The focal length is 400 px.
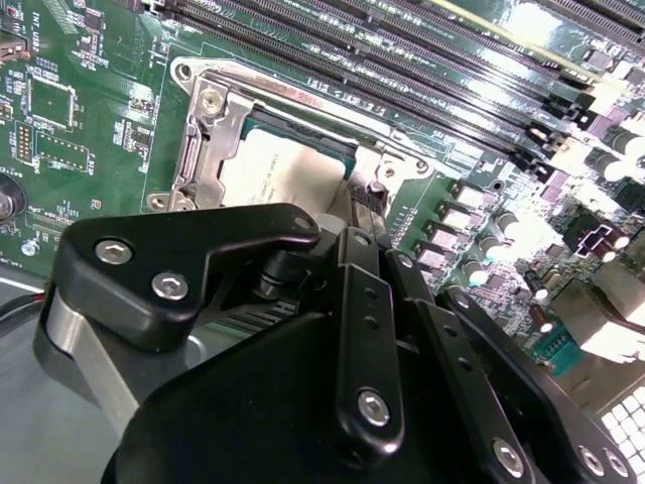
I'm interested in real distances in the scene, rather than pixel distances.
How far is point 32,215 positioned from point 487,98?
193 mm

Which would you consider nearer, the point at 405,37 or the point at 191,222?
the point at 191,222

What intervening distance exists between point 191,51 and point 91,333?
104 mm

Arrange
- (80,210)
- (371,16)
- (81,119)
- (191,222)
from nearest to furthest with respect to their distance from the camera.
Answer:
(191,222), (371,16), (81,119), (80,210)

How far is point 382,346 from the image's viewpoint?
0.079 m

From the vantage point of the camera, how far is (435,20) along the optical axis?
5.02 inches

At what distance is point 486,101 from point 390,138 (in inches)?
1.39

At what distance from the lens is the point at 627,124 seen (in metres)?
0.143

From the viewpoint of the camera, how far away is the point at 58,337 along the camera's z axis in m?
0.077

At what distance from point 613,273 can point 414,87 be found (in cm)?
11.9

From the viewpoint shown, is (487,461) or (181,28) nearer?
(487,461)

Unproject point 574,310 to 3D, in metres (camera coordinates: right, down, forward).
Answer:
(0.112, 0.031, 0.174)

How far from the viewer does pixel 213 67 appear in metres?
0.138

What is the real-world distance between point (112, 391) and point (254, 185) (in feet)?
0.323

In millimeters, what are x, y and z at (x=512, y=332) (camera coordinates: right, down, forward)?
(96, 47, 200)

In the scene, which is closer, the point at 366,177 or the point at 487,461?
the point at 487,461

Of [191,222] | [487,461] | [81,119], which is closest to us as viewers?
[487,461]

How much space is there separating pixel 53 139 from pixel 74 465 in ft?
0.398

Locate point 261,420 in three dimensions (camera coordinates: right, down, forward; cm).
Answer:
(-0.9, 2.8, 6.2)

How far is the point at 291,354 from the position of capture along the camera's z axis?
0.077m

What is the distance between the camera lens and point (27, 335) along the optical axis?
0.556ft

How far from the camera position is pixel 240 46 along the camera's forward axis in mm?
134

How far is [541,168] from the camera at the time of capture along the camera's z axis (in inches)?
5.45
